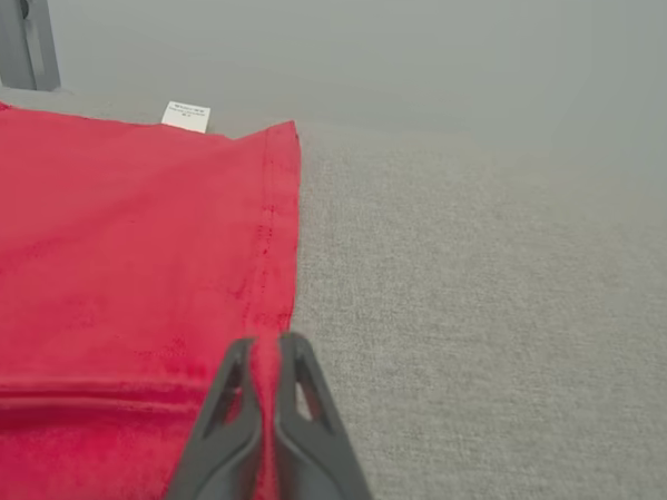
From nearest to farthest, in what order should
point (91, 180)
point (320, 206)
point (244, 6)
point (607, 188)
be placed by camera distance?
point (91, 180) < point (320, 206) < point (607, 188) < point (244, 6)

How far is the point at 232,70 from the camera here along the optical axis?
62.7 cm

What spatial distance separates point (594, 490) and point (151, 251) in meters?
0.167

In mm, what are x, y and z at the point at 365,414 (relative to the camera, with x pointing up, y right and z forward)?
(-52, 10, 171)

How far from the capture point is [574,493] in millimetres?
166

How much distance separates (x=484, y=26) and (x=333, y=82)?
0.162 m

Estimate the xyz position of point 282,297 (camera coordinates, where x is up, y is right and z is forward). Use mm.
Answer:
(-17, -18, 192)

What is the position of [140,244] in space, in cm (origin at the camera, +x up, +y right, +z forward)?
(0.2, -7.4, 20.4)

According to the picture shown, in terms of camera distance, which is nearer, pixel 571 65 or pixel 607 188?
pixel 607 188

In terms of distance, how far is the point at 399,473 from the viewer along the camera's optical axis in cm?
15.8

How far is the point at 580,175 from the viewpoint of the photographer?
14.15 inches

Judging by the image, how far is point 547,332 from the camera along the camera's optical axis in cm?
22.4

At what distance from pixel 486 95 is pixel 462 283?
46.1 centimetres

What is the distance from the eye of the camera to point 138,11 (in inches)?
23.25

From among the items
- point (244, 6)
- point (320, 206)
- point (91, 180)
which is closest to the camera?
point (91, 180)

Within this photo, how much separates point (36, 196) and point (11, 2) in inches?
19.19

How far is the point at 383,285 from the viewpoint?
0.227 metres

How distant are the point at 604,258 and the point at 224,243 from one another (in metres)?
0.183

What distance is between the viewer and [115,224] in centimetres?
21.2

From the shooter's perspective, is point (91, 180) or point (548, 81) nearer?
point (91, 180)

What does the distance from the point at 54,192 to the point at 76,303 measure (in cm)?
7.5

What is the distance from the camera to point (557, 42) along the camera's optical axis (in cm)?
61.7

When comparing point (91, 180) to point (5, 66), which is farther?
point (5, 66)
